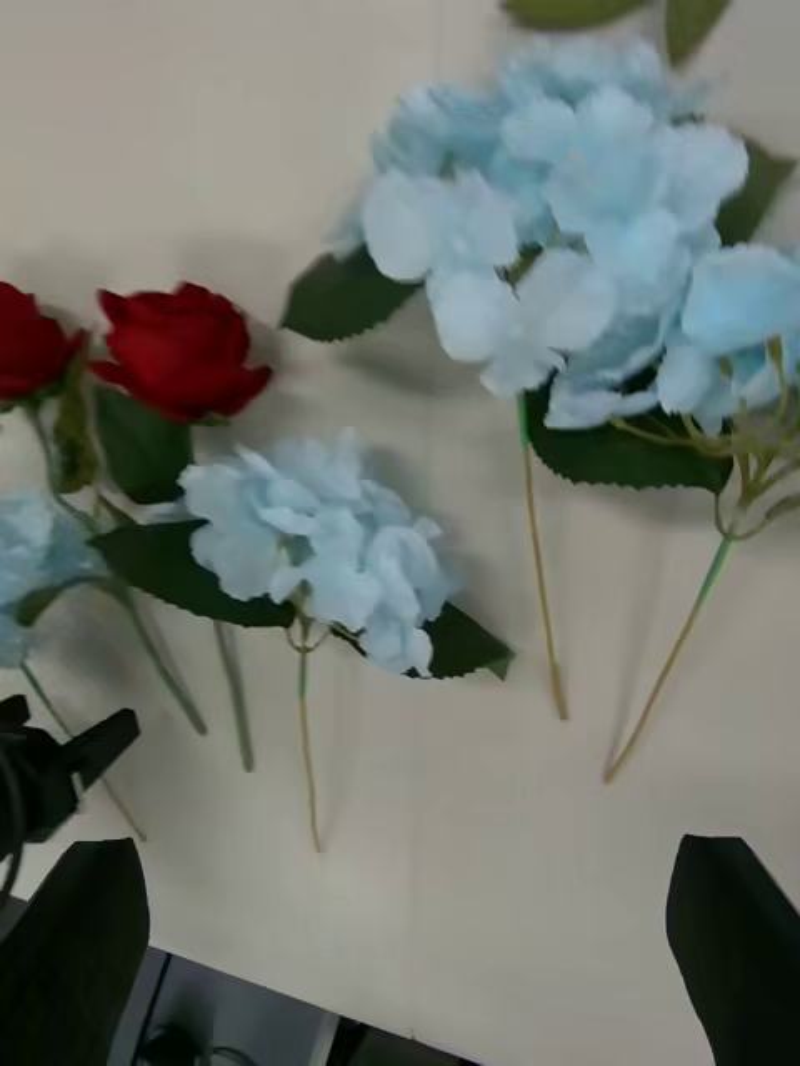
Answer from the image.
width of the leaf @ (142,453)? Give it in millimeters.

My estimate is 43 millimeters.

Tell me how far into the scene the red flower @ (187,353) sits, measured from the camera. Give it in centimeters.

Looks like 32.5 centimeters.

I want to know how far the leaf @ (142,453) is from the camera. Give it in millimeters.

About 325 millimeters.

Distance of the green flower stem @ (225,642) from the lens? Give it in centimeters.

Depth: 43.2 centimeters.

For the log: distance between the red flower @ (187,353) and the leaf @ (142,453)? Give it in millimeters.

About 55 millimeters apart.

